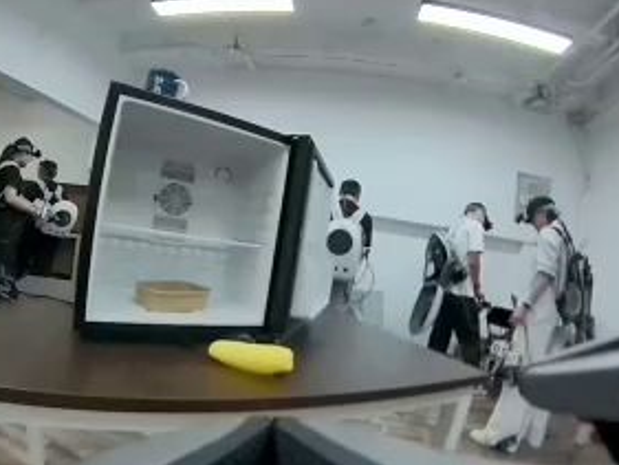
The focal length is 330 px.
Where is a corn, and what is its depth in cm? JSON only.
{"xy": [256, 353], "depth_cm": 60.2}
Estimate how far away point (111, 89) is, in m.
0.560
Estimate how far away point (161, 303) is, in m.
0.685
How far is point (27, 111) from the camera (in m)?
3.537
